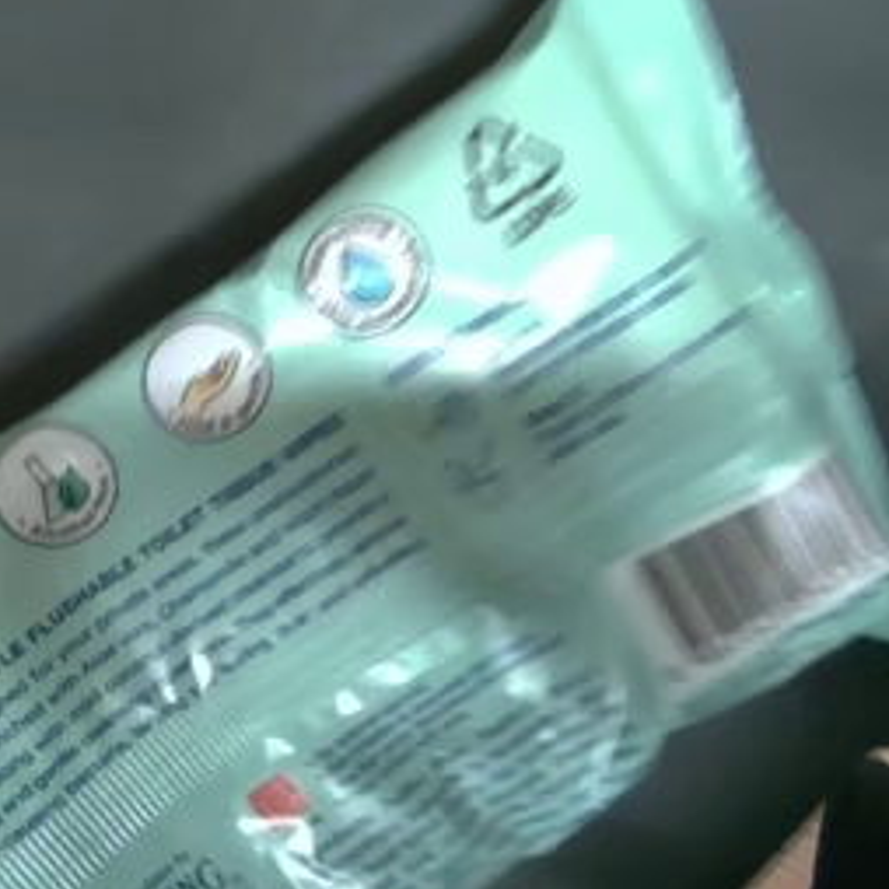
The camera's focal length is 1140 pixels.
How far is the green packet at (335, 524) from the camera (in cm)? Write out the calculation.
Actual size: about 7.3 cm
Edges: (185, 309), (556, 840)
Size in pixels = sqrt((556 - 185)^2 + (840 - 309)^2) = 648 px
Depth = focal length * actual size / size in pixels = 1140 * 7.3 / 648 = 12.8 cm
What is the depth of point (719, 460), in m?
0.123
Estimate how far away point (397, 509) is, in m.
0.122
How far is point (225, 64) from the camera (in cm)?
13.5
